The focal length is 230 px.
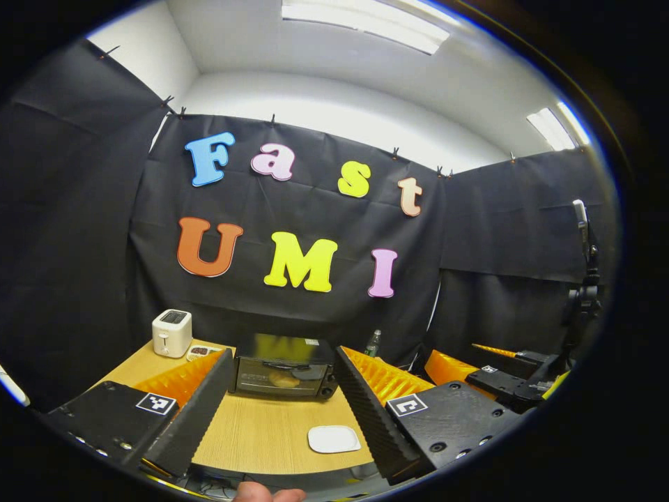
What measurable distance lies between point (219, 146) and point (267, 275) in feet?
2.522

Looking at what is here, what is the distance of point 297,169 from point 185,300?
891 mm

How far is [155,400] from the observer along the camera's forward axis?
0.151ft

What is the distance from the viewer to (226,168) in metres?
0.900

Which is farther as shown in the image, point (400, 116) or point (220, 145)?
point (400, 116)

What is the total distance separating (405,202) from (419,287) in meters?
0.543

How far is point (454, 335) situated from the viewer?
1035mm

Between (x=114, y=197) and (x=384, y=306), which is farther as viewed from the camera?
(x=384, y=306)

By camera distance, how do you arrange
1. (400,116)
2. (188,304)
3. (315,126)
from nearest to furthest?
(188,304), (315,126), (400,116)

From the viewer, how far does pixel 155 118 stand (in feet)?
2.029

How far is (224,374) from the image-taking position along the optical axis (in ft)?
0.350

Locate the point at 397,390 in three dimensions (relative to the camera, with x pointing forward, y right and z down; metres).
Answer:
(0.087, 0.036, 0.076)

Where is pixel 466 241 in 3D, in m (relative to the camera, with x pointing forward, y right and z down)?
(1.120, 0.771, -0.066)

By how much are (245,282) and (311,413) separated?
67.4cm

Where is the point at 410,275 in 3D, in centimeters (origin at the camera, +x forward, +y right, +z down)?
(118.7, 43.1, 15.0)

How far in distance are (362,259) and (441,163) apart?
1036 millimetres

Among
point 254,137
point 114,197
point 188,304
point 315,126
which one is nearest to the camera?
point 114,197

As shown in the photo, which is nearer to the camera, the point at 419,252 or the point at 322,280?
the point at 322,280

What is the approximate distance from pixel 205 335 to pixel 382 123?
68.88 inches

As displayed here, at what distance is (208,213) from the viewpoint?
0.865 metres

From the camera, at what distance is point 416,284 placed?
1.190 m

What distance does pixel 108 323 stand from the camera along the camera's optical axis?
1.718ft

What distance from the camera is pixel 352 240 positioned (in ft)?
3.664
